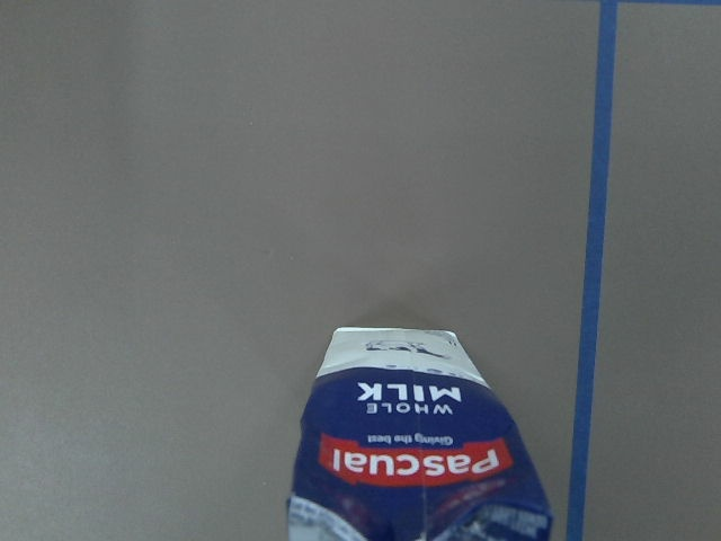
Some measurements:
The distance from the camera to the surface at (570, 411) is 32.1 centimetres.
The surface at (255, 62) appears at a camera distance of 31.3 centimetres.
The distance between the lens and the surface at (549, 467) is 32.3 centimetres.
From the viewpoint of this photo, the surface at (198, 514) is 33.2 centimetres away.
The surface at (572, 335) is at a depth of 31.8 centimetres.
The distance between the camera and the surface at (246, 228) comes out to 32.0 centimetres.
